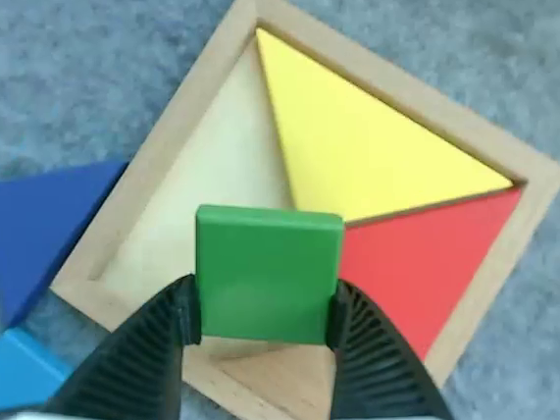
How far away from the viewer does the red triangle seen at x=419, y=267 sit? 13.9 centimeters
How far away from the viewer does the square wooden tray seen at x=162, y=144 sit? 14.6 centimeters
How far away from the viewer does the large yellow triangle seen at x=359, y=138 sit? 14.4 centimeters
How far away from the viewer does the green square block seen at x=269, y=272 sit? 10.9 centimeters
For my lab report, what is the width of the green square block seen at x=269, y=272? 3.6 centimeters
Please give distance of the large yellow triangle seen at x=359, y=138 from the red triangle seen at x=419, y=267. 4.5 centimeters
